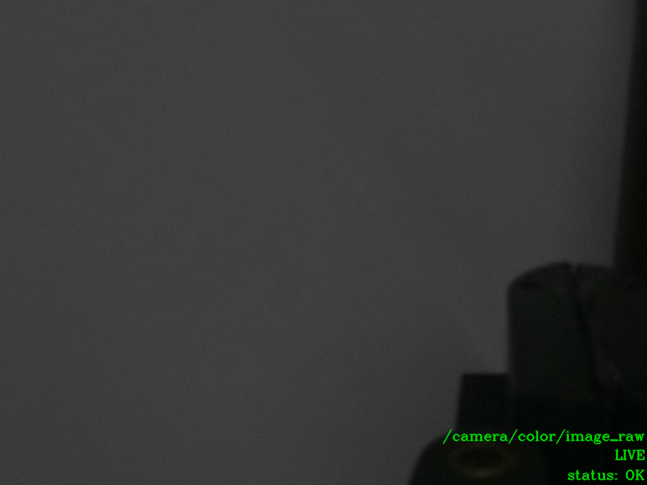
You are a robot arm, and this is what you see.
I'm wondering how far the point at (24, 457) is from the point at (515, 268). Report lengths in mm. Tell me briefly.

roughly 84mm

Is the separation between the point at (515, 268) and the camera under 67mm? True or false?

False

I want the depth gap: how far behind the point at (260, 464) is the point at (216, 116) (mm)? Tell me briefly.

By about 29mm.

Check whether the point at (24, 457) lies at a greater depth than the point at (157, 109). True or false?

False

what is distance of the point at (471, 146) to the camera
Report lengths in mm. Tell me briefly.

About 144mm from the camera.

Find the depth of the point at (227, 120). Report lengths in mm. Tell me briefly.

157mm.

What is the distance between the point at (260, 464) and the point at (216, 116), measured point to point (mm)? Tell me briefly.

Looks like 65mm.

